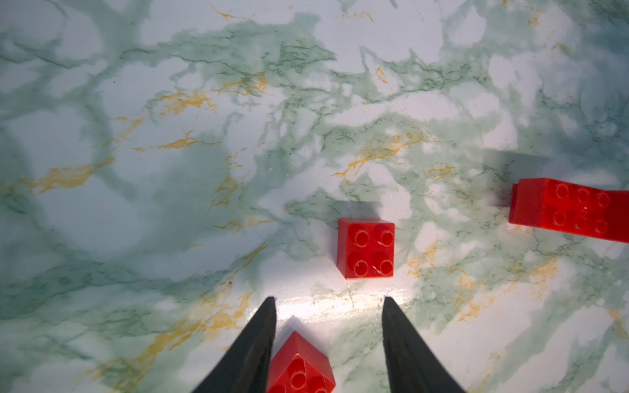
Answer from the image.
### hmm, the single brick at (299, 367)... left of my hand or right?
From what I can see, left.

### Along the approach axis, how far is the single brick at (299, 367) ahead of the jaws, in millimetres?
Around 5 mm forward.

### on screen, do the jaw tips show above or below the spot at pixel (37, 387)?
In the photo, the jaw tips are above the spot at pixel (37, 387).

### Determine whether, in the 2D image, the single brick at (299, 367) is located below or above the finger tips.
The single brick at (299, 367) appears below the finger tips in the 2D image.

